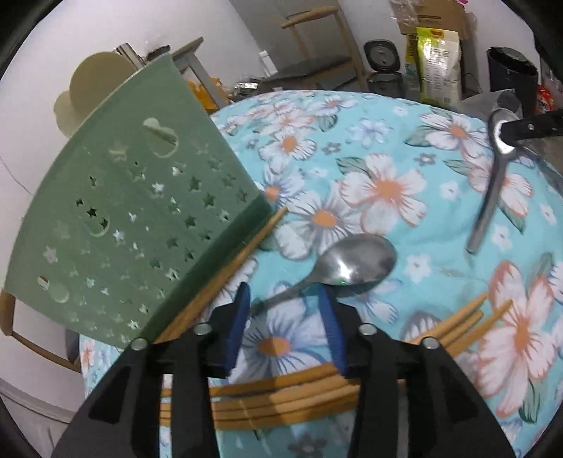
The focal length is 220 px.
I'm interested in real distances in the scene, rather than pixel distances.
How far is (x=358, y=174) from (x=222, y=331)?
0.413ft

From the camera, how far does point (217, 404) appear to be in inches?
3.49

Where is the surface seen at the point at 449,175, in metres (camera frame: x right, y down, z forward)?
(0.107, -0.040, 0.104)

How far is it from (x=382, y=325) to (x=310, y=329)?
0.03 metres

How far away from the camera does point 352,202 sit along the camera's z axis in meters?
0.13

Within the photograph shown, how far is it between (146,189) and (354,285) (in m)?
0.12

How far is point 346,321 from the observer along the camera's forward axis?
0.257ft

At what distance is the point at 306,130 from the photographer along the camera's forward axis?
19.0 centimetres

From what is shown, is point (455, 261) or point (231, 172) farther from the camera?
point (231, 172)

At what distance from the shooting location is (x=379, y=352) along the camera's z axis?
5.8 cm

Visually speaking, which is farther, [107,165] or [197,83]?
[197,83]

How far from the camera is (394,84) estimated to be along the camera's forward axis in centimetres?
97.7

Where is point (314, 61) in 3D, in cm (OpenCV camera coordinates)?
(16.4, -89.6, 81.9)

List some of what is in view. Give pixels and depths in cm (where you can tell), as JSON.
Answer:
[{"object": "green perforated utensil holder", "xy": [130, 225], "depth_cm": 10.7}, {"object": "cream cup", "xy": [95, 84]}, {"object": "floral tablecloth", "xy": [369, 148], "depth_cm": 14.7}, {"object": "steel spoon", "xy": [355, 264], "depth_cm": 9.9}]

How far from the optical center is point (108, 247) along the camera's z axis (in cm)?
10.1

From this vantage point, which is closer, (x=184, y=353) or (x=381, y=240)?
(x=184, y=353)

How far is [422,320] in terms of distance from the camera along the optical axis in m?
0.07

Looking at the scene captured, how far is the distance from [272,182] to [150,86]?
119mm
